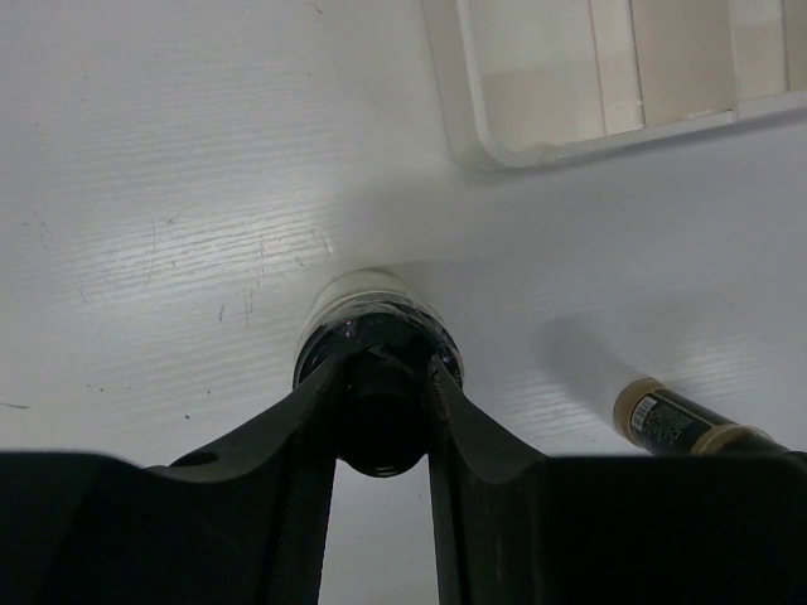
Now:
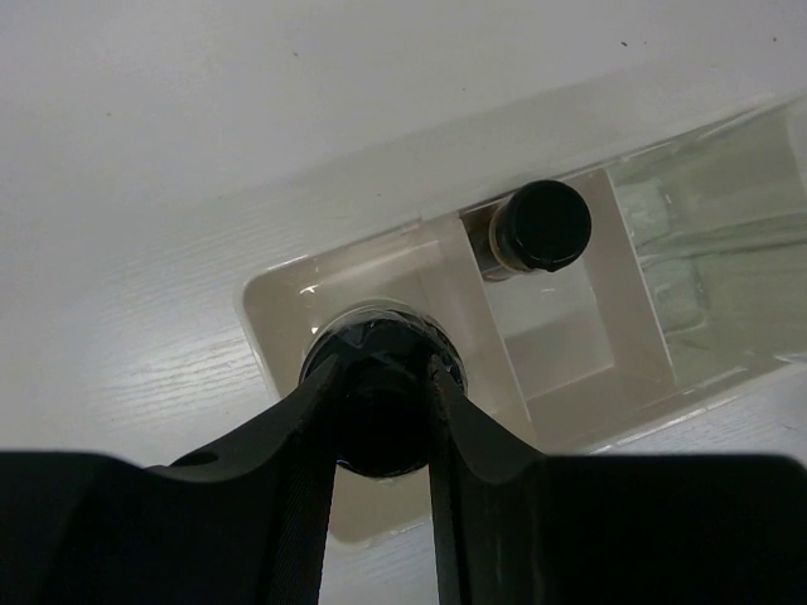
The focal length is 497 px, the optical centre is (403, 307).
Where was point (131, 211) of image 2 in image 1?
out of view
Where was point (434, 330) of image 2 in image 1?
moved
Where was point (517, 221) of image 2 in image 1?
out of view
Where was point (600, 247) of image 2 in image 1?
out of view
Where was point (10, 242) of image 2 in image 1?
out of view
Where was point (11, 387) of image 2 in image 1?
out of view
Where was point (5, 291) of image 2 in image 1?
out of view
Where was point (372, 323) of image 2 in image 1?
moved
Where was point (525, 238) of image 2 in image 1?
out of view
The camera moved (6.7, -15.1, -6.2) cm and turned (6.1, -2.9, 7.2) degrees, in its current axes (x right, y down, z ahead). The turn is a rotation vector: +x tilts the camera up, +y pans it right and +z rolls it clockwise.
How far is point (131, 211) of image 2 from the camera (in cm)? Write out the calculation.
Same point in image 1: out of view, so can't triangulate
Estimated depth ≈ 31.2 cm
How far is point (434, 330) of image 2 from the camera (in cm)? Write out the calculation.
Same point in image 1: it moved, so can't triangulate
Estimated depth ≈ 16.8 cm
